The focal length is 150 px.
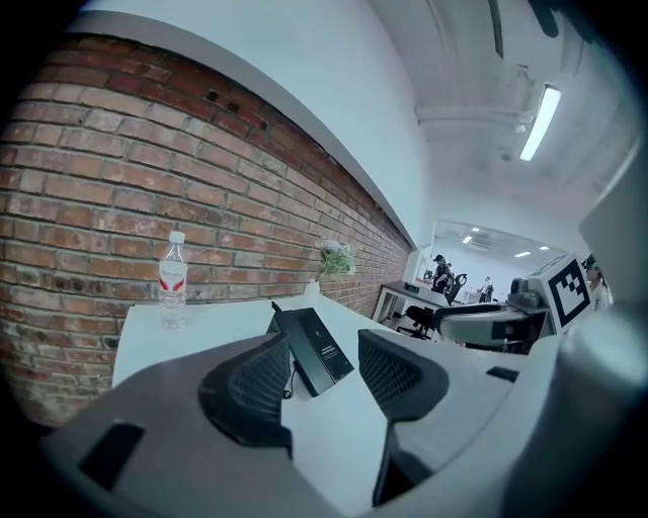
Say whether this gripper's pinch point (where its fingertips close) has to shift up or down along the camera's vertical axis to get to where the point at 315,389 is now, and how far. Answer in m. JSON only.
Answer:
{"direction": "down", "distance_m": 0.181}

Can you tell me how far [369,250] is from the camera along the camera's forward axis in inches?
49.45

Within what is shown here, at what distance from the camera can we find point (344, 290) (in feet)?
3.594

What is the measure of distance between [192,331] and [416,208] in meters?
2.303

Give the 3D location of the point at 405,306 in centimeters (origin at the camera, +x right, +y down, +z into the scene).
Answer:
(160.1, 97.0, 279.4)

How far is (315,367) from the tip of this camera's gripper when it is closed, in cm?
22.2

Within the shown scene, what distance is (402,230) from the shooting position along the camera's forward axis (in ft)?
5.391

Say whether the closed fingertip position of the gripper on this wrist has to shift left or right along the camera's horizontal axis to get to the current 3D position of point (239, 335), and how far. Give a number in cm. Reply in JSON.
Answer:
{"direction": "left", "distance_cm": 23.2}

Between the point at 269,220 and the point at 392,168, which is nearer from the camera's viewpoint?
the point at 269,220

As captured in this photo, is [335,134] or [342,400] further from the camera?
[335,134]

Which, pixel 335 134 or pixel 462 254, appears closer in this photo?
pixel 335 134

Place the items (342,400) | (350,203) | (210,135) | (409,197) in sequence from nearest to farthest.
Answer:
(342,400), (210,135), (350,203), (409,197)

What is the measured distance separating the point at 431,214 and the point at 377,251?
2.141m

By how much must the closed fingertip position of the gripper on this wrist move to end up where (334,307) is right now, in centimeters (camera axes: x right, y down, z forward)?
(3.6, 18.5, 60.9)

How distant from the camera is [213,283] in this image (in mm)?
425

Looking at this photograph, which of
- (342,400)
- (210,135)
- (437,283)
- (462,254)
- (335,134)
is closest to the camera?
(342,400)

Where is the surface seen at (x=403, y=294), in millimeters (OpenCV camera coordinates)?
(903, 432, 1640)

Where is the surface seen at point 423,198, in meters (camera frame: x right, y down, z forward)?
(1.593, -0.960, 2.153)

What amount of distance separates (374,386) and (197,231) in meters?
0.512

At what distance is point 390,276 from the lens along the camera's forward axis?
6.624ft

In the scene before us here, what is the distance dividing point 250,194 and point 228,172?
100 millimetres

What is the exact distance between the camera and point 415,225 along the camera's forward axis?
195.1 centimetres

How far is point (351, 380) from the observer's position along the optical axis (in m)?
0.292

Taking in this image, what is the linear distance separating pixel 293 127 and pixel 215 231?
0.484 m

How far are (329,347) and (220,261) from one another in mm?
410

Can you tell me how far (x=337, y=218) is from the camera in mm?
835

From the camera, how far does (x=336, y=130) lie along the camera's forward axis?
1.557ft
